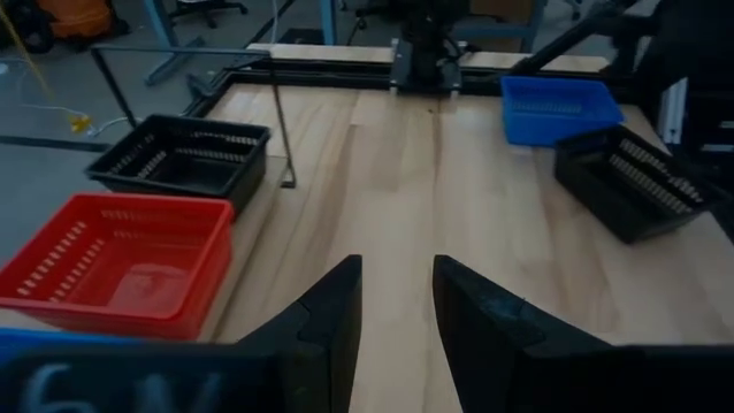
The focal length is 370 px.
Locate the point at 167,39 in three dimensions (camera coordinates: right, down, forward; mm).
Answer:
(-1557, -1301, 2905)

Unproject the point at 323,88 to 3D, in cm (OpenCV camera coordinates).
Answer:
(-8.1, -22.3, 70.4)

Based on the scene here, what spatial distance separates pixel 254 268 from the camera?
410 millimetres

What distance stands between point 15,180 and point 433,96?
2.302 meters

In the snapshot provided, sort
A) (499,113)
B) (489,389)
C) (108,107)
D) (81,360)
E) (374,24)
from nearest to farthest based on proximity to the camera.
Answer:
(81,360), (489,389), (499,113), (108,107), (374,24)

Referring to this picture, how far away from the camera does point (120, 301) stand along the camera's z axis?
13.43 inches

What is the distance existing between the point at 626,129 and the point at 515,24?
6.177 feet

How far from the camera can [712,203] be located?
0.396 m

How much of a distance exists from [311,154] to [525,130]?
0.314 meters

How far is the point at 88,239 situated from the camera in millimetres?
347

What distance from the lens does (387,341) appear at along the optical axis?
1.137ft

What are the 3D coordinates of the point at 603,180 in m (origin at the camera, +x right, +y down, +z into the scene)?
(0.319, -0.036, 0.496)

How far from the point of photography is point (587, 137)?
0.489m

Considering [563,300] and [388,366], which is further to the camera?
[563,300]

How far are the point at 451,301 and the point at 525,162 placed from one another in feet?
1.623

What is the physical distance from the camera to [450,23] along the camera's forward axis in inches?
22.94

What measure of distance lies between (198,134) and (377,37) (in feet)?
9.518

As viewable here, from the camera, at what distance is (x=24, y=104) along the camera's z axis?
97.65 inches

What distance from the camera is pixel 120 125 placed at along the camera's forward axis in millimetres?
2291

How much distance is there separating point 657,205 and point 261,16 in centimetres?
385.9

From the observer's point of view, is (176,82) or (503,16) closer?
(503,16)

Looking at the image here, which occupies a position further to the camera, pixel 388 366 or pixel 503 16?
pixel 503 16

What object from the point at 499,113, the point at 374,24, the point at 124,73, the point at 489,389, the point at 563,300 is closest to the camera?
the point at 489,389
